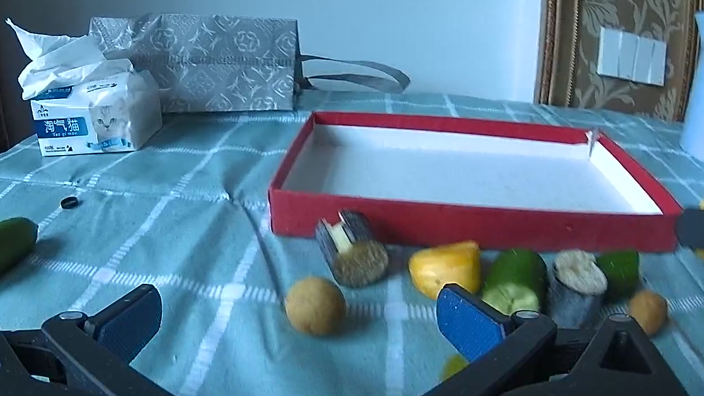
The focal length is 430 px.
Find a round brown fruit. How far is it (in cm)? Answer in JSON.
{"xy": [313, 304], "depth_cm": 19.6}
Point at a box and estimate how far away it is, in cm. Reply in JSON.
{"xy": [471, 224], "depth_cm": 25.3}
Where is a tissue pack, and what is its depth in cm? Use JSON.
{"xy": [92, 119], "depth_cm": 41.6}
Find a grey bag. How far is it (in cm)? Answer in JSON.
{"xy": [212, 63], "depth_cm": 52.9}
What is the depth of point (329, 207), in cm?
26.5
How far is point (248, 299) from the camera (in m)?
0.228
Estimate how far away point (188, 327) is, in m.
0.210
